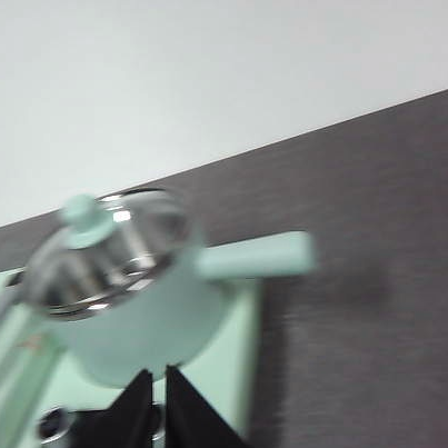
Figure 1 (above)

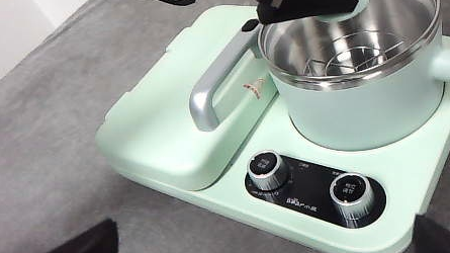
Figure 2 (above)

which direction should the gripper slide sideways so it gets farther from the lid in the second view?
left
